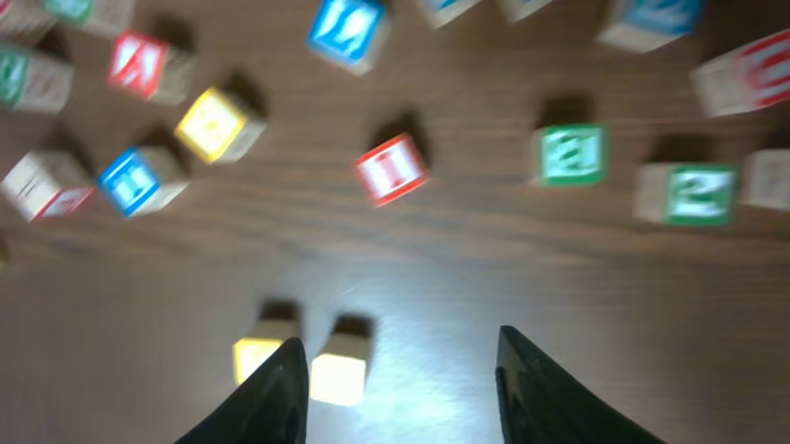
On which side should I place a label so it stays clear of the yellow cube near <220, 128>, right or left? right
If the fish-picture cube near <47, 184> had been mistakenly moved to exactly where the yellow cube near <220, 128> is, which way would it need to go back in the image, right or left? left
